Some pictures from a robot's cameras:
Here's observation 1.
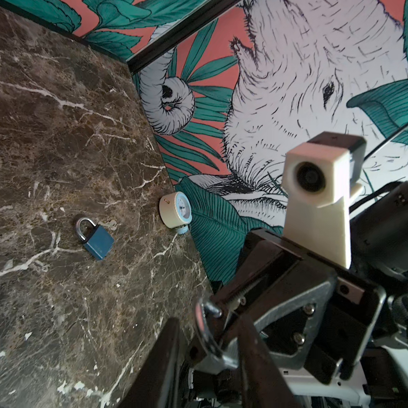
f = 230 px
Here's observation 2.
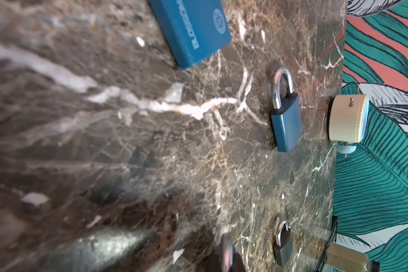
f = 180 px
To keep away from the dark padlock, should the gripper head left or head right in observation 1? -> right
